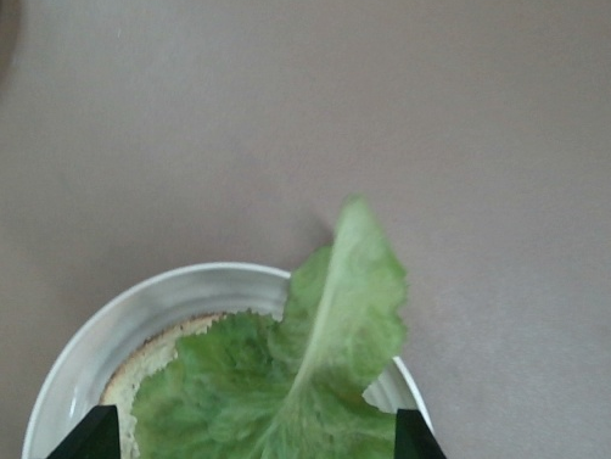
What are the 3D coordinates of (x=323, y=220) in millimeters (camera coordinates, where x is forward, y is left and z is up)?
(258, -9, 4)

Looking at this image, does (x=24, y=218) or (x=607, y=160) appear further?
(x=24, y=218)

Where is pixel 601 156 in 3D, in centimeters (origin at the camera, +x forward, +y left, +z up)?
(25.0, -15.5, 3.8)

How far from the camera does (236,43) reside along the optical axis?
0.289 meters

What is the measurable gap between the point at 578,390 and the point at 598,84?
161mm

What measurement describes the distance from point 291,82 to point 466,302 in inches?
6.20

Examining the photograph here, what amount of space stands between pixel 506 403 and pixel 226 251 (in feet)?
0.532

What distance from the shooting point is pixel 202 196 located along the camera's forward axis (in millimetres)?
268

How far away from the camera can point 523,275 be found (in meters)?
0.241

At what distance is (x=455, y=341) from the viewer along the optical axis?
0.237m

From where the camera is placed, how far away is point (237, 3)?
0.968 feet

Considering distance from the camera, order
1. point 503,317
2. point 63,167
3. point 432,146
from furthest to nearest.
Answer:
point 63,167
point 432,146
point 503,317

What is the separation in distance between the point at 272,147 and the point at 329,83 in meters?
0.050

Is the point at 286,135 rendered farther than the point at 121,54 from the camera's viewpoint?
No

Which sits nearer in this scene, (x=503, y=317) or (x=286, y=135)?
(x=503, y=317)

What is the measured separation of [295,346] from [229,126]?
13.8cm

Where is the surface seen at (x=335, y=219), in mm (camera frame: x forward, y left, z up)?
(257, -16, 5)

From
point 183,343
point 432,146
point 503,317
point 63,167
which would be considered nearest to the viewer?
point 183,343

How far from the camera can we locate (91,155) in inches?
11.09

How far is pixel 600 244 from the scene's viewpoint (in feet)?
0.788

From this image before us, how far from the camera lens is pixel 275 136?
0.891 ft

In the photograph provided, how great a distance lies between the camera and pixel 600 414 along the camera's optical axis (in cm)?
22.2

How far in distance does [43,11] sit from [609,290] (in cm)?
37.5
